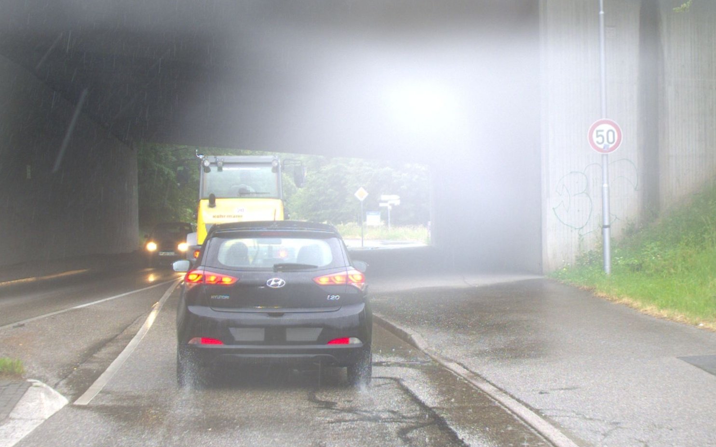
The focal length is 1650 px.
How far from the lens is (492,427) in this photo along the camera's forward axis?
1189cm

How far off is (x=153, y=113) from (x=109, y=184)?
3.76m

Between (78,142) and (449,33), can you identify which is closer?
(449,33)

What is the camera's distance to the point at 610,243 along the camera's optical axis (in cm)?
3484

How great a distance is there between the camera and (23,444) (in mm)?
10887

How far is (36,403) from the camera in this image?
12667 mm

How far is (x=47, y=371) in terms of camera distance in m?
15.9

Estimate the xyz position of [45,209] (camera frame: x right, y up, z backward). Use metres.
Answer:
(-9.72, 0.42, -51.24)

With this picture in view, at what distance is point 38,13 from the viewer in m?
42.1

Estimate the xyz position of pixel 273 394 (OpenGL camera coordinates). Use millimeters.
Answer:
(-712, -1422, -13810)

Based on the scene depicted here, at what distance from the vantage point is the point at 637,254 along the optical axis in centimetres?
3128

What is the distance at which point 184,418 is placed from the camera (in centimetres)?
1238

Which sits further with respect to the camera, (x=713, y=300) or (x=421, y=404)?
(x=713, y=300)

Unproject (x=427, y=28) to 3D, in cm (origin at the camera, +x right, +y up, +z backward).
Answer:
(178, 497, -4247)

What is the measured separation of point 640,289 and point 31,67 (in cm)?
2904

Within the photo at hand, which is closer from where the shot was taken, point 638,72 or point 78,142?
point 638,72

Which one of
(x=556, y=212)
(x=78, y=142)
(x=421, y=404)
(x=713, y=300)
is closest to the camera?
(x=421, y=404)

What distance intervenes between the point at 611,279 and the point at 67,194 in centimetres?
3041

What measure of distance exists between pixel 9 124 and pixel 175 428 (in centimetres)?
3605

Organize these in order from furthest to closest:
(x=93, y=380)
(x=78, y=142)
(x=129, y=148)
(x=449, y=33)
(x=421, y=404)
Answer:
(x=129, y=148) → (x=78, y=142) → (x=449, y=33) → (x=93, y=380) → (x=421, y=404)

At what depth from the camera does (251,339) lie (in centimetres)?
1371

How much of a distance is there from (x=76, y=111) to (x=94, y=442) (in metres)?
47.2

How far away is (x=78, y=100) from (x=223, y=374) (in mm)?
45165
